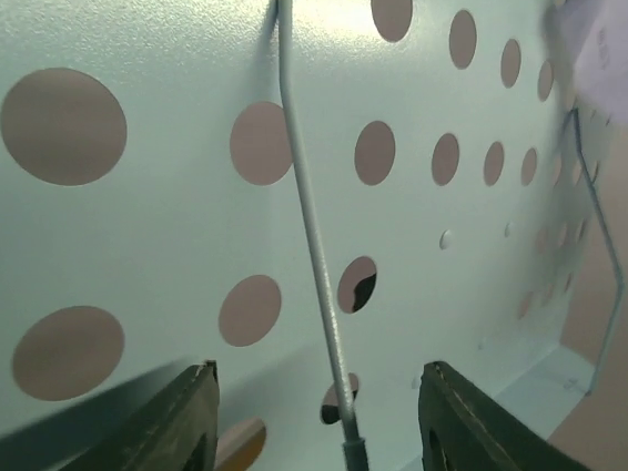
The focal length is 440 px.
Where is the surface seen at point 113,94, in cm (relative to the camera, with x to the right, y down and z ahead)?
(-3.5, -2.4, 7.5)

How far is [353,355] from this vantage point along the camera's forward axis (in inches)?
5.92

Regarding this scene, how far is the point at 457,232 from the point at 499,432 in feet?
0.421

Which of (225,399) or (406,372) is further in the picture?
(406,372)

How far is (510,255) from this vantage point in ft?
0.765

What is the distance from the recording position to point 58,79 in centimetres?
6.9

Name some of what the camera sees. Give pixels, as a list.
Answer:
- thin wire page holder (314, 251)

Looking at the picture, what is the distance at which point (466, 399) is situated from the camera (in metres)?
0.074

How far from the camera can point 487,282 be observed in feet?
0.716

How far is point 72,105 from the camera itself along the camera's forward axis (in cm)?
7.1

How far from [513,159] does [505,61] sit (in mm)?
48

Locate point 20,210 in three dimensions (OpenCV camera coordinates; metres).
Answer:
(-0.047, -0.004, 0.069)

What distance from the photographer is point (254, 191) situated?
102 millimetres

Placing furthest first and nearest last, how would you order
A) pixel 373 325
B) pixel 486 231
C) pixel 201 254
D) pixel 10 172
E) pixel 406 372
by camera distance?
pixel 486 231 → pixel 406 372 → pixel 373 325 → pixel 201 254 → pixel 10 172

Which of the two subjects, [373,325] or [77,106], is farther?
[373,325]

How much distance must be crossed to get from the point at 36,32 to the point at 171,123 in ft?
0.083

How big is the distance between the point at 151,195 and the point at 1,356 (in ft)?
0.121

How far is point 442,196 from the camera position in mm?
166
